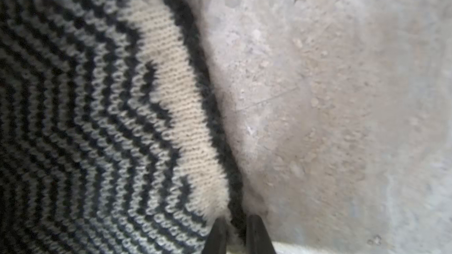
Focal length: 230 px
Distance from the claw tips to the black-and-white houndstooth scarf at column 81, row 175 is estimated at 71 millimeters.
